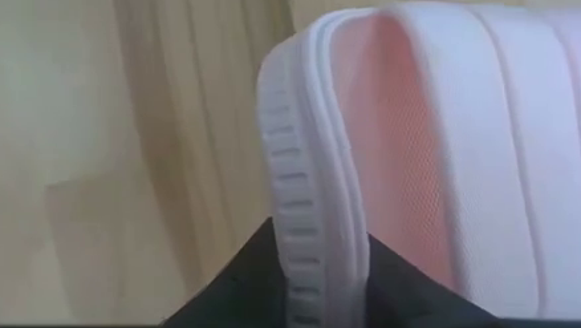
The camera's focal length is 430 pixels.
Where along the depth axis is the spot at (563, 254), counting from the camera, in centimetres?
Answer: 12.8 cm
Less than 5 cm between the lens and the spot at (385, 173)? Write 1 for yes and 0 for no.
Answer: 0
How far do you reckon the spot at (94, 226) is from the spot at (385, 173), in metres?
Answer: 0.229 m
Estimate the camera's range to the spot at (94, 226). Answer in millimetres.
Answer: 285 mm
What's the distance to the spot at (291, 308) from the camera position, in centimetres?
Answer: 7.9 cm
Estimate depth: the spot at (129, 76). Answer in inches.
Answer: 11.4 in
